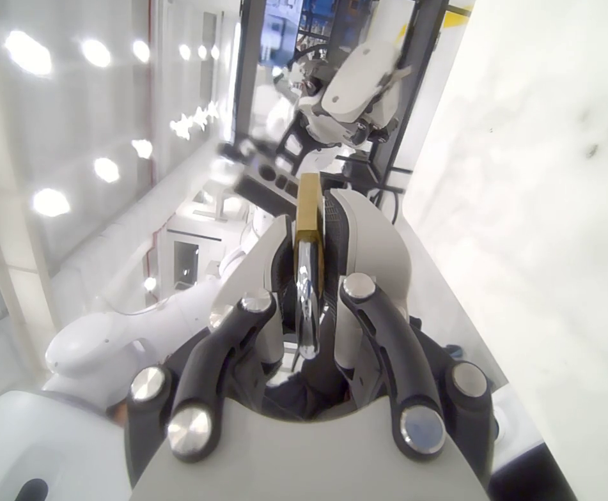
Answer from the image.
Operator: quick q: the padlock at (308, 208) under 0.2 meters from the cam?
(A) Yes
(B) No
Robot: (A)
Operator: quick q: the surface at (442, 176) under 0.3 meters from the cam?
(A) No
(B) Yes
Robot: (A)
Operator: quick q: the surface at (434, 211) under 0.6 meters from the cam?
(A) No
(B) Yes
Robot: (B)
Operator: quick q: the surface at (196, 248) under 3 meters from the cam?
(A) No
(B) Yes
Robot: (A)
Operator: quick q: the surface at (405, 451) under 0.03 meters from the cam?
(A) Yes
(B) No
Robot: (B)
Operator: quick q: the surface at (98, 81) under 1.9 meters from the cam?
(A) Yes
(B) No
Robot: (B)
